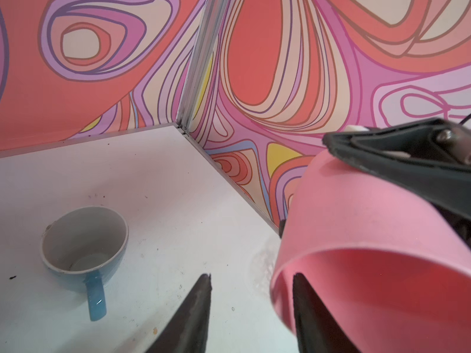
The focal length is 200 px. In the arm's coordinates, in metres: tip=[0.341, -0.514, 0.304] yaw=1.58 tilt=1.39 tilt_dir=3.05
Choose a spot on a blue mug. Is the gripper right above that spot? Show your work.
Blue mug: pixel (84, 240)
Spot straight below the gripper: (250, 287)
Offset right in the image ≈ -0.141 m
Offset up in the image ≈ 0.124 m
Image right, in the arm's axes = (cos(yaw), sin(yaw)) = (cos(1.58), sin(1.58)) = (-0.009, 1.000)
Image up, in the arm's axes = (-sin(yaw), cos(yaw)) = (-1.000, -0.009)
Move = offset right × image right + offset up × image up = -0.141 × (-0.009, 1.000) + 0.124 × (-1.000, -0.009) = (-0.123, -0.142) m
New position = tip + move = (0.341, -0.514) + (-0.123, -0.142) = (0.218, -0.656) m
Distance to move = √((-0.123)² + (-0.142)²) = 0.188 m
Lined up (within 0.02 m)? 0.188 ≥ 0.02, so no
